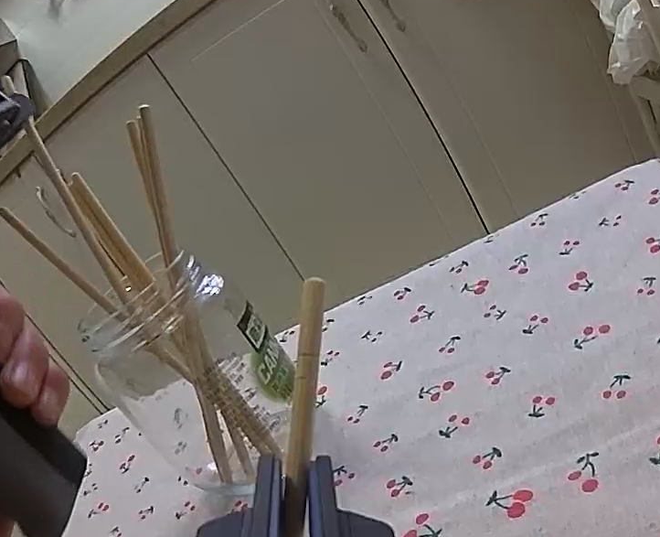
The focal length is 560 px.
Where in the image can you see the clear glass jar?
(192, 365)

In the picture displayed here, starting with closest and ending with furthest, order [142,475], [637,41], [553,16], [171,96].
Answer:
[142,475] → [637,41] → [553,16] → [171,96]

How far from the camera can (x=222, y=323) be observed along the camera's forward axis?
0.819 ft

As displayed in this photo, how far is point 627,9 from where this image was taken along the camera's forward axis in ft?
1.966

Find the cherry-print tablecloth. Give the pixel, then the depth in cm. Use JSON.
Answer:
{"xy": [657, 456], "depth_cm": 16.3}

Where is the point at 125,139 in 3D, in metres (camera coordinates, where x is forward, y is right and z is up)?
(1.054, -0.402, 0.266)

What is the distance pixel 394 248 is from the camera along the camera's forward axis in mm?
1072

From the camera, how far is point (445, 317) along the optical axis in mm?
315

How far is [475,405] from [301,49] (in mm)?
810

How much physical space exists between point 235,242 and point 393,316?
0.821 meters

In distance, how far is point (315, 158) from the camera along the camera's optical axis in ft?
3.321

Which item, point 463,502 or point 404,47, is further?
point 404,47

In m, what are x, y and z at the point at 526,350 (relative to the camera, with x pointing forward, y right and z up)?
(0.252, 0.093, -0.037)

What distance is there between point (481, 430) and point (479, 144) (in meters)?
0.789

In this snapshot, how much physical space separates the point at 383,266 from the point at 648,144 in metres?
0.557

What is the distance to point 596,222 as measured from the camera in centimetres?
30.2

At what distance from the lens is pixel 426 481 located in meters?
0.219

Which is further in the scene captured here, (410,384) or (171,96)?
(171,96)

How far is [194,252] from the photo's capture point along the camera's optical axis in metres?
1.160
